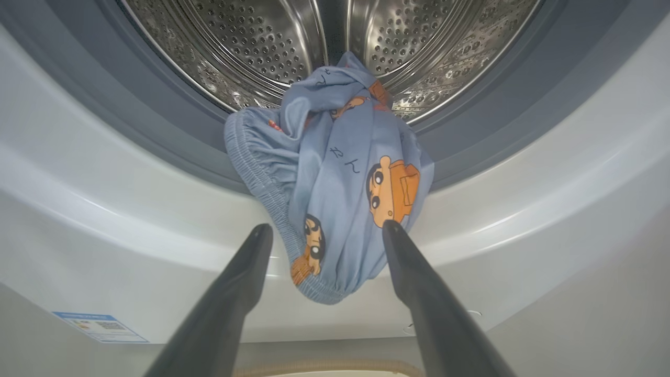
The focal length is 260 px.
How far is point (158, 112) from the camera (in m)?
0.139
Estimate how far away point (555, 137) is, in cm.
16.6
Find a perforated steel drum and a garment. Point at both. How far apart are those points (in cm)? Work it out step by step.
Perforated steel drum: pixel (243, 46), depth ≈ 42.9 cm
Garment: pixel (333, 164), depth ≈ 15.5 cm
Gap in the image plane ≈ 29.1 cm
Depth gap = 42.9 − 15.5 = 27.4 cm
Total distance = √(gap in the image plane² + depth gap²) = √(29.1² + 27.4²) = 40.0 cm
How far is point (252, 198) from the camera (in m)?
0.185
